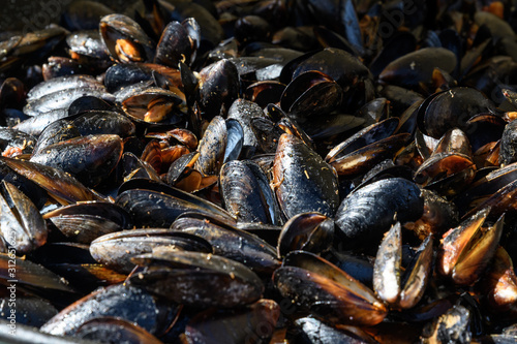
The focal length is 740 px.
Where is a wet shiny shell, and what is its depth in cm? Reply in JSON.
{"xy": [198, 278], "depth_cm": 31.8}
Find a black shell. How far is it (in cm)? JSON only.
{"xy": [376, 210], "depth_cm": 37.8}
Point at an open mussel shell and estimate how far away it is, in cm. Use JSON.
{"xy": [116, 308], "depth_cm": 32.3}
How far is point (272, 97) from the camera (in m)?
0.494
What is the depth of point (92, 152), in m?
0.415
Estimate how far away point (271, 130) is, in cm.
44.9
